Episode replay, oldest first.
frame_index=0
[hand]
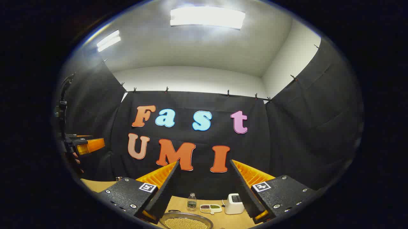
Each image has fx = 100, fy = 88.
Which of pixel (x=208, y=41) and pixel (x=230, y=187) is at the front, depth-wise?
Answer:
pixel (x=230, y=187)
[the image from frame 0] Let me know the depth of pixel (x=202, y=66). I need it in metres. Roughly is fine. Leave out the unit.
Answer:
2.5
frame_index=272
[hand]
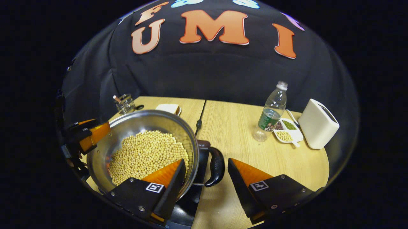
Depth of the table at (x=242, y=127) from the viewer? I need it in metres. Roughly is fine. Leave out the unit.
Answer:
0.4
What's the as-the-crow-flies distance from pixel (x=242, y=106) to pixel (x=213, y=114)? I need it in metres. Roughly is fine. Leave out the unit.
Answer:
0.2
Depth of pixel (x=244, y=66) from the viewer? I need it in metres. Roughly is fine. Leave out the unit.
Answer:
0.5
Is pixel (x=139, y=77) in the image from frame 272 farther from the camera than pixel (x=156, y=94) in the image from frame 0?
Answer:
No
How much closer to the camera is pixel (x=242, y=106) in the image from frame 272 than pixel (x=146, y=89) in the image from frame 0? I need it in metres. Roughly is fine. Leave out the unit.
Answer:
1.4
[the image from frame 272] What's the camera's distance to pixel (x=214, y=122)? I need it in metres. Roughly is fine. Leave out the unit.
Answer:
0.4
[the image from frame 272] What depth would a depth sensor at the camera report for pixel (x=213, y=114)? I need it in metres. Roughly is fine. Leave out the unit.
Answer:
0.5
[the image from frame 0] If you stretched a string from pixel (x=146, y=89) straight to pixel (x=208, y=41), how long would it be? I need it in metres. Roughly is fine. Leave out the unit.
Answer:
1.9
